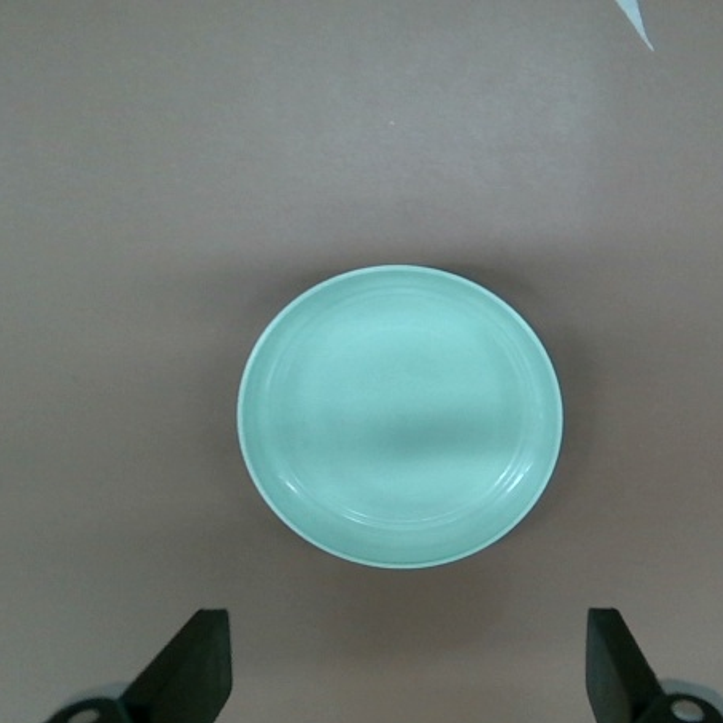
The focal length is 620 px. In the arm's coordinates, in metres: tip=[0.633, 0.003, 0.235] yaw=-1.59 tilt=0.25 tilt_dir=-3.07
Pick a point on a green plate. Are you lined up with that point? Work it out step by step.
Green plate: at (399, 398)
Going straight down, the gripper lands at: (422, 365)
Gap right in the picture ≈ -0.015 m
Gap up in the picture ≈ -0.021 m
Picture right, in the arm's axes = (cos(yaw), sin(yaw)) = (cos(-1.59), sin(-1.59)) = (-0.019, -1.000)
Picture up, in the arm's axes = (-sin(yaw), cos(yaw)) = (1.000, -0.019)
Move = gap right · picture right + gap up · picture up = -0.015 · (-0.019, -1.000) + (-0.021) · (1.000, -0.019) = (-0.021, 0.015) m
Goal = tip + move = (0.633, 0.003) + (-0.021, 0.015) = (0.612, 0.018) m
Length of the move = √((-0.021)² + 0.015²) = 0.026 m
Lined up (within 0.02 m)? 0.026 ≥ 0.02, so no
